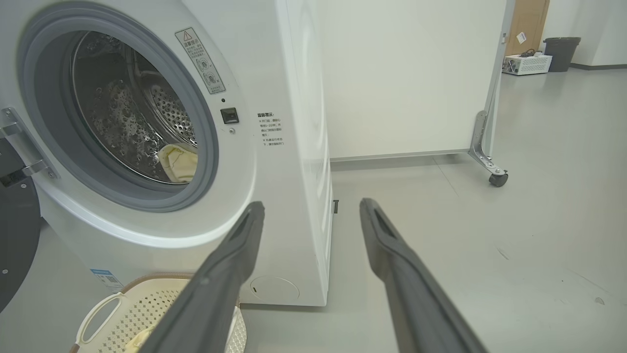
Can you tell how far the spot at x=433, y=134 is from the camera (inches)? Roughly is fine. Use a full sentence.
Answer:
The depth at the spot at x=433, y=134 is 36 inches.
Can you tell how far the white wheeled partition at x=402, y=78 is from the camera (inches)? Roughly is fine. Use a full sentence.
Answer:
The depth at the white wheeled partition at x=402, y=78 is 32 inches.
Can you tell how far the spot at x=424, y=131 is from the camera (inches)? Roughly is fine. Use a full sentence.
Answer:
The depth at the spot at x=424, y=131 is 36 inches.
Can you tell how far the spot at x=356, y=312 is from the camera (inches)? Roughly is fine. Use a full sentence.
Answer:
The depth at the spot at x=356, y=312 is 22 inches.
Can you tell how far the spot at x=441, y=91 is from the camera (inches)? Roughly is fine. Use a full sentence.
Answer:
The depth at the spot at x=441, y=91 is 33 inches.
Can you tell how far the spot at x=130, y=83 is from the camera (inches)? Roughly is fine. Use a full sentence.
Answer:
The depth at the spot at x=130, y=83 is 26 inches.
What distance is there between the white wheeled partition at x=402, y=78 and the spot at x=424, y=131 (inches)? Roughly is fine. Use a full sentence.
Answer:
The spot at x=424, y=131 lies at a distance from the white wheeled partition at x=402, y=78 of about 9 inches.
Tell me which of the spot at x=521, y=234 and the spot at x=265, y=288 sits nearer to the lens. Use a full sentence.
Answer:
Of the spot at x=521, y=234 and the spot at x=265, y=288, the lower depth value goes to the spot at x=265, y=288.
